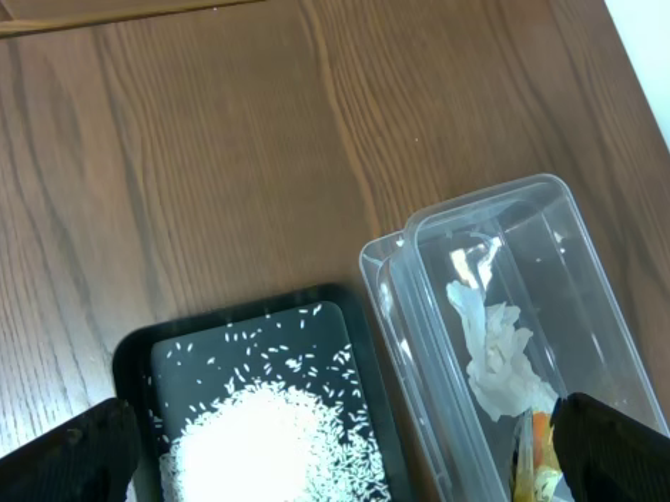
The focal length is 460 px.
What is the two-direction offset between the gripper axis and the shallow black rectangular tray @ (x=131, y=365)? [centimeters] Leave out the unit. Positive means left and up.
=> [16.4, -16.1]
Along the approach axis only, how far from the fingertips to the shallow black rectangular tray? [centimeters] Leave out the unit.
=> 21.4
